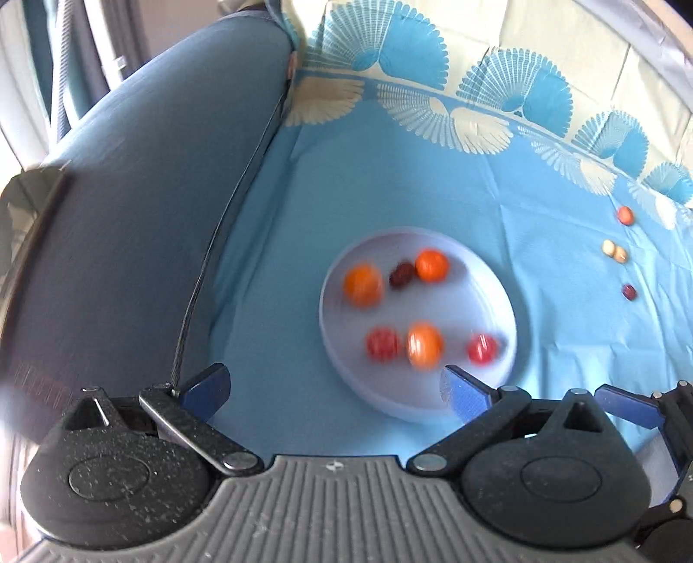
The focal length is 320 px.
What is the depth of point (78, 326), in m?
0.142
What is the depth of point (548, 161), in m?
0.482
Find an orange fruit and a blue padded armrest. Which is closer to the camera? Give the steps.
Orange fruit: pixel (362, 286), depth ≈ 28.6 cm
Blue padded armrest: pixel (160, 157), depth ≈ 21.5 cm
Compare the depths: 21.5 < 28.6
Closer to the camera: blue padded armrest
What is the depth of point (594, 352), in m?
0.299
